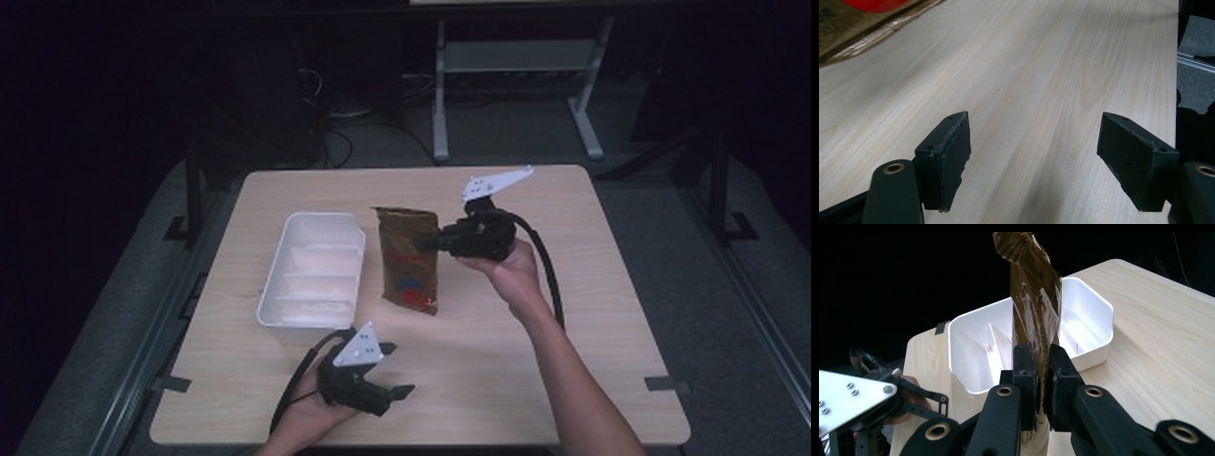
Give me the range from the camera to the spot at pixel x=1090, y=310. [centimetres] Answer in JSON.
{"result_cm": 33.4}

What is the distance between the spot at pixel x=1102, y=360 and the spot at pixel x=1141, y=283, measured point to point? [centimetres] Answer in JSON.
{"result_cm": 25.3}

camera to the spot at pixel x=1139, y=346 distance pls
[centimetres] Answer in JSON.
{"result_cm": 32.6}

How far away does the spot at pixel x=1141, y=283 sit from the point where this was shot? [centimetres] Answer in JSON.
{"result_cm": 44.4}

